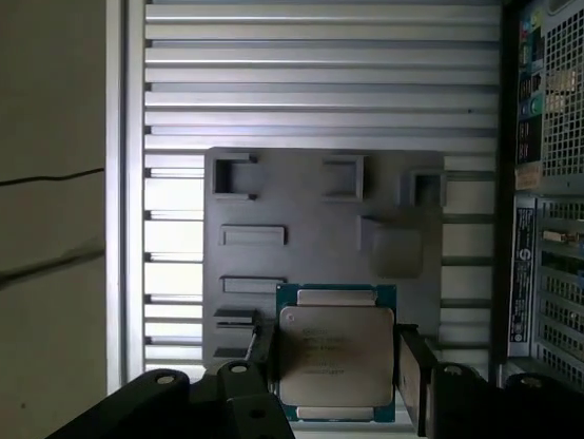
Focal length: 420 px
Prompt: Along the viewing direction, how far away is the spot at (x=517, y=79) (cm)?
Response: Roughly 34.8 cm from the viewpoint.

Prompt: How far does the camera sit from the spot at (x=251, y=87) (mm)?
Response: It's roughly 382 mm from the lens.

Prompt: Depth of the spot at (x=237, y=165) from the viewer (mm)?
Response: Depth: 380 mm.

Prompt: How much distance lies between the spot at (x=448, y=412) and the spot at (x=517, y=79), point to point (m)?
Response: Roughly 0.341 m in a straight line.

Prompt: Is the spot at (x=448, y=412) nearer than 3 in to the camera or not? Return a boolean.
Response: false

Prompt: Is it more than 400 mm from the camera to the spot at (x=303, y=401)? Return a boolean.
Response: false

